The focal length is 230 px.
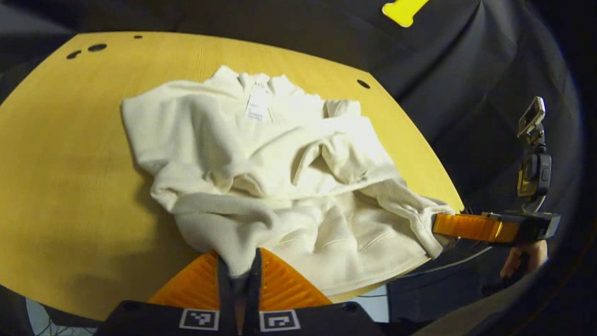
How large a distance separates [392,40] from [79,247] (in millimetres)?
941

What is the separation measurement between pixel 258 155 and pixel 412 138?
0.533m

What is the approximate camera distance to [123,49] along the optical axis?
36.2 centimetres

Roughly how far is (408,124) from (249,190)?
62.5 cm

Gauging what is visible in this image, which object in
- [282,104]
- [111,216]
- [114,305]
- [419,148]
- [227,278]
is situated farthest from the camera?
[419,148]

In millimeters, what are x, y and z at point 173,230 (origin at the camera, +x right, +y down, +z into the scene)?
(-136, 83, 218)

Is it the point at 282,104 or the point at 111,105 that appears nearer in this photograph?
the point at 111,105

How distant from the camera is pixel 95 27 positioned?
0.332 meters

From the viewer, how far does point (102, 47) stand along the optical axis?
1.096ft

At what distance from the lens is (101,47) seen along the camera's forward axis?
0.335 meters

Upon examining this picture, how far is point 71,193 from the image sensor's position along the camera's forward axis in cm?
17.3

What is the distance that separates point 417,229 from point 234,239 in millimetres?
211

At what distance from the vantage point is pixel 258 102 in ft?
1.419

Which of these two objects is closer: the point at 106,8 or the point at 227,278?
the point at 227,278

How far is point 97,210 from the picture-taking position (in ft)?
0.594

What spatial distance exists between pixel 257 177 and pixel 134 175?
159mm

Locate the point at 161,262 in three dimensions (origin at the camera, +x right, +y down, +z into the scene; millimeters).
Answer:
(-138, 120, 190)

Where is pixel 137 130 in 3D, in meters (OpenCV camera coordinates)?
(-0.226, -0.059, 0.257)

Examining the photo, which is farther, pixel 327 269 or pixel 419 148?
pixel 419 148

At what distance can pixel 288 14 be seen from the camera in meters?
0.501

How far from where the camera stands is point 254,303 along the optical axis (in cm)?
8.1

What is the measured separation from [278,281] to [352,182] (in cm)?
21.5

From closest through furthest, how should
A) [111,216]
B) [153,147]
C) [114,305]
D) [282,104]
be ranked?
[114,305] → [111,216] → [153,147] → [282,104]
